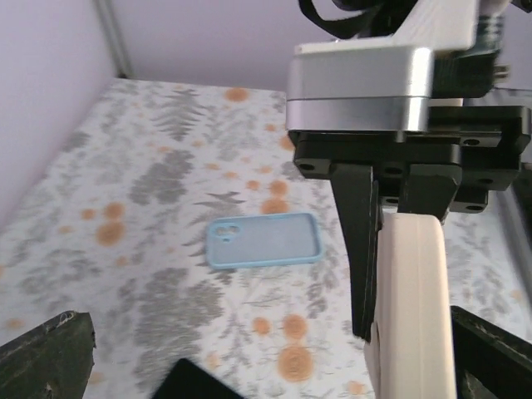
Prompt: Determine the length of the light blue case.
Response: Looks like 157 mm.

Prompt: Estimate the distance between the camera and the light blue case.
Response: The depth is 498 mm.

